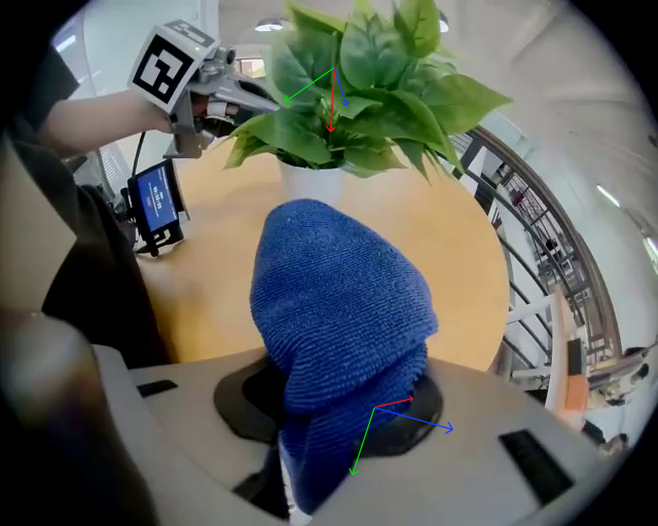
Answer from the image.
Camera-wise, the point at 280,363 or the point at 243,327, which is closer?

the point at 280,363

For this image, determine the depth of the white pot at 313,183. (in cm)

roughly 19.2 cm

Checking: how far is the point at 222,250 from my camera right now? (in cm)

roughly 21.5 cm

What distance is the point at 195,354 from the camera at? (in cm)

roughly 14.9 cm

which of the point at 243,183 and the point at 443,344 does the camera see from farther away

the point at 243,183

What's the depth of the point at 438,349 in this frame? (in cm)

roughly 18.5 cm

